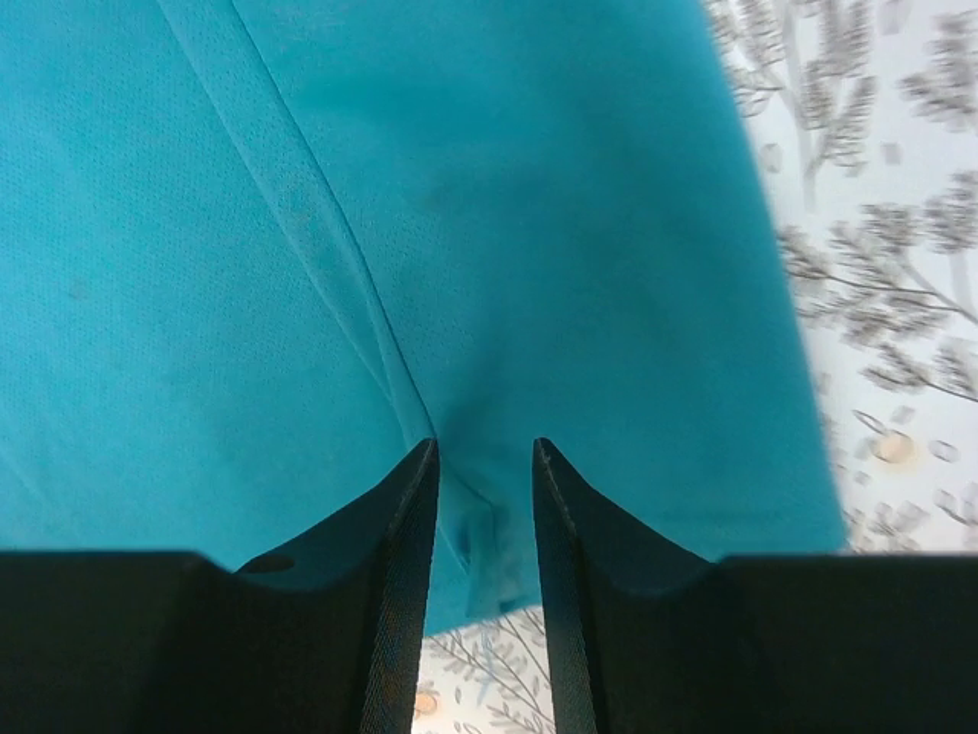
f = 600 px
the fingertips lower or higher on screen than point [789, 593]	Higher.
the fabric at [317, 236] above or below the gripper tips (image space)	Above.
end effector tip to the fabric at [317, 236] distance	7 centimeters.
